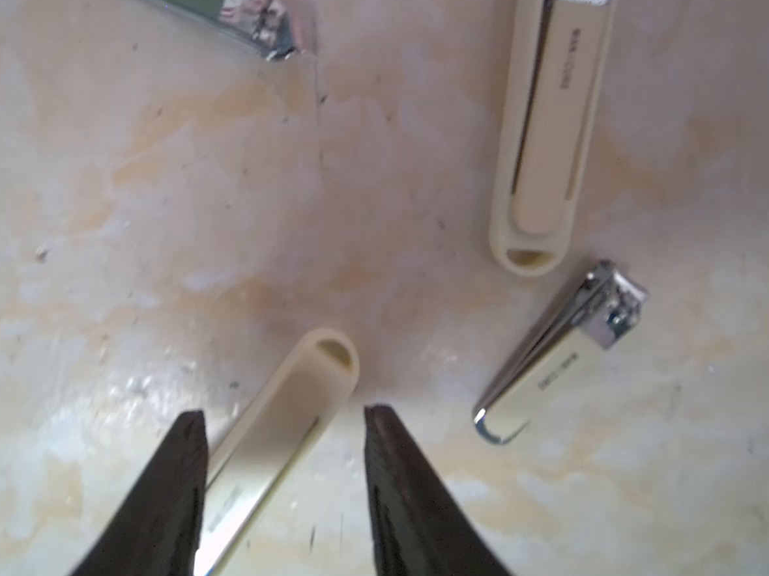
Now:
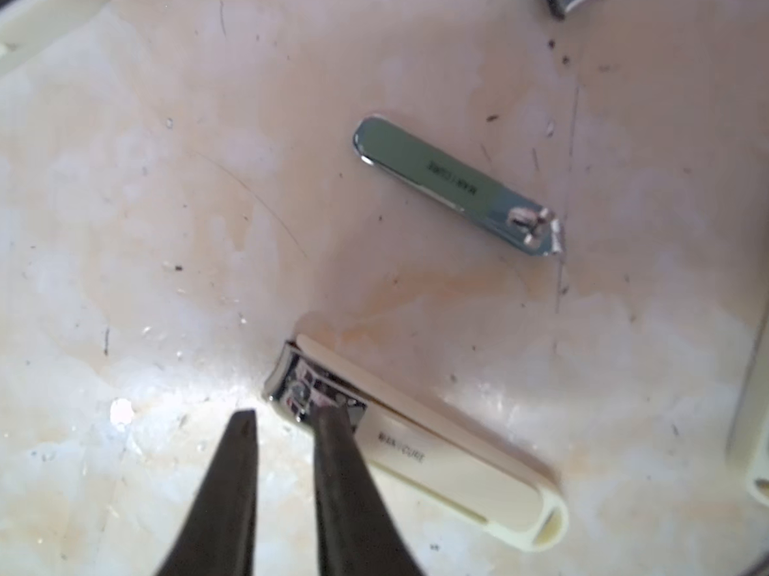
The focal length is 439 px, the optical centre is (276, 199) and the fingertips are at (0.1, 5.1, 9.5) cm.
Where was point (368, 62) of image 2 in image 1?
out of view
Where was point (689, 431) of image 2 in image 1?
[453, 222]
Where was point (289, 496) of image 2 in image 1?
[78, 359]
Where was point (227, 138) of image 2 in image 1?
out of view
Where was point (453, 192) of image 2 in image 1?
out of view
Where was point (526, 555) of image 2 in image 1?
[332, 386]
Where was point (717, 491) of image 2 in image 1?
[484, 275]
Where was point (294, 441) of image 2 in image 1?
[79, 296]
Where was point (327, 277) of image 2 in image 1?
[88, 118]
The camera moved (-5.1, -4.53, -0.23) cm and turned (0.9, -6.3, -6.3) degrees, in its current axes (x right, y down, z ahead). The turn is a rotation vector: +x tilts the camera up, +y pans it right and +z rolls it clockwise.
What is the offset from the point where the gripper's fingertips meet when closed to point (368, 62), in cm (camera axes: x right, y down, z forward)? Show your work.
Same point in image 1: out of view, so can't triangulate
Estimated depth ≈ 12.5 cm
Right of the camera ≈ 2.6 cm
Down from the camera ≈ -3.7 cm
Offset = (right, down, depth) - fingertips = (2.6, -3.7, 12.5) - (0.1, 5.1, 9.5) = (2.5, -8.8, 3.0) cm
Is that point where the fingertips would close? no
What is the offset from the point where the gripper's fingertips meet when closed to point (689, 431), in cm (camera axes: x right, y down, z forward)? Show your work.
Same point in image 1: (453, 222)
Lens distortion: small
With the camera's turn undone = (453, 222) rotated by (-0.9, 6.3, 6.3) degrees = (508, 253)
Disparity in x = 508 - 689 = -181 px
Pixels from centre = 508 - 276 = 232 px
Depth = (focal length × move right - pixels from centre × move ahead) / disparity = (439 × (-5.1) - 232 × (-0.23)) / (-181) = (-2238.9 - (-53.36)) / (-181) = -2185.54 / (-181) = 12.1 cm
Right of the camera ≈ 11.4 cm
Down from the camera ≈ 6.0 cm
Offset = (right, down, depth) - fingertips = (11.4, 6.0, 12.1) - (0.1, 5.1, 9.5) = (11.3, 0.9, 2.6) cm
Is that point where the fingertips would close? no
